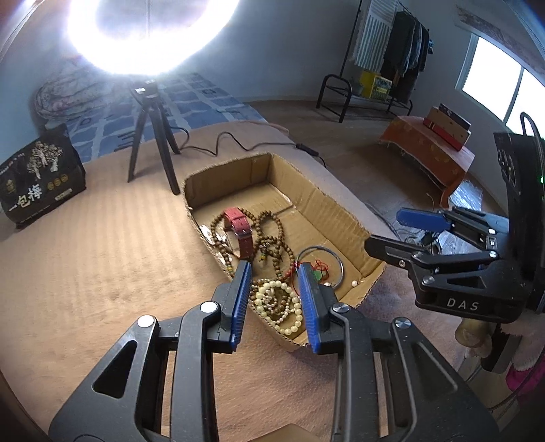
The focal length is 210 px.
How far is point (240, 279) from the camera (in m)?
0.101
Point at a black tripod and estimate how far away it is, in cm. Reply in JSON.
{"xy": [146, 92], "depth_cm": 24.5}
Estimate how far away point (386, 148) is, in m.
1.451
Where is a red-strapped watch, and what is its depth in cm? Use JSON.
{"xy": [235, 221], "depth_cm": 24.0}
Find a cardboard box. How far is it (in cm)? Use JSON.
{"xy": [258, 183], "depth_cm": 37.7}
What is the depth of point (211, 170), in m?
0.300
